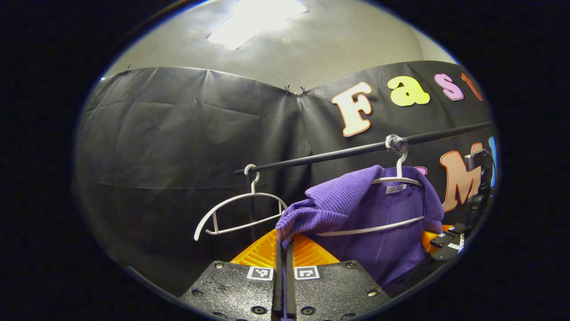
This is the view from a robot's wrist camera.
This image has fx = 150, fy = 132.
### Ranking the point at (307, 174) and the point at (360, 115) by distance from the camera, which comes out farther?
The point at (307, 174).

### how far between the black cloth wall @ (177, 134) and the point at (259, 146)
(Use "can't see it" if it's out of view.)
35.7 cm.

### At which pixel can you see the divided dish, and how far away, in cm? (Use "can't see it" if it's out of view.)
can't see it

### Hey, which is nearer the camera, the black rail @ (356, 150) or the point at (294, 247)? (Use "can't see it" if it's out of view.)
The point at (294, 247).

